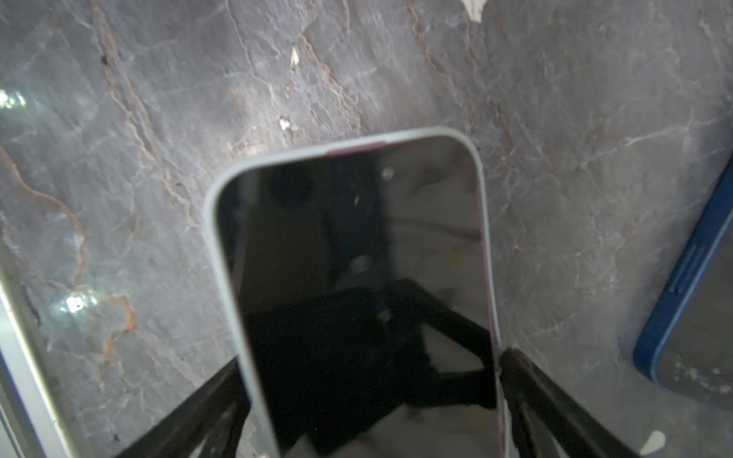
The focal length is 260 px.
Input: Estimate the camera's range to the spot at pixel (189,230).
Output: 8.9 centimetres
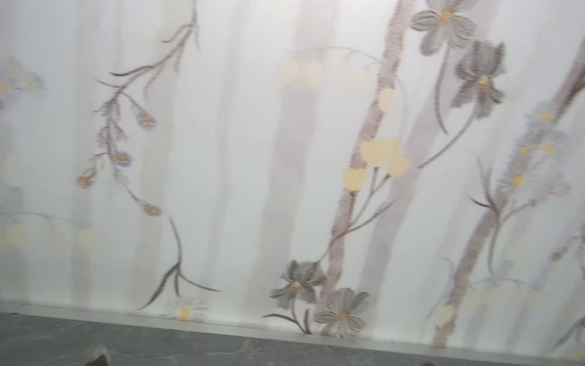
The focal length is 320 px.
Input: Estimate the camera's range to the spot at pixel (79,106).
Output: 40.4 centimetres
